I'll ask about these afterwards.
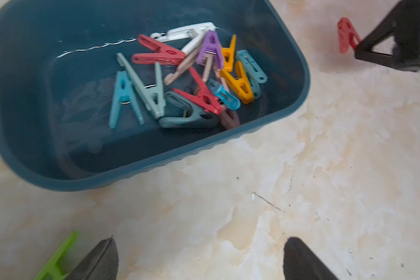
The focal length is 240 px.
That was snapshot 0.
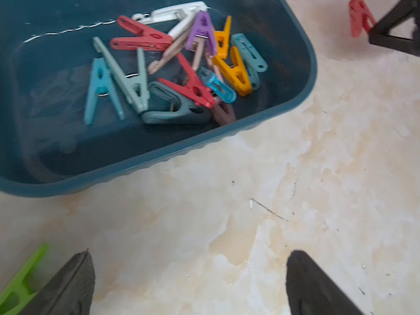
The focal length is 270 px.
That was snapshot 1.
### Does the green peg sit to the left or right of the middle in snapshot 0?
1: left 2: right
1: left

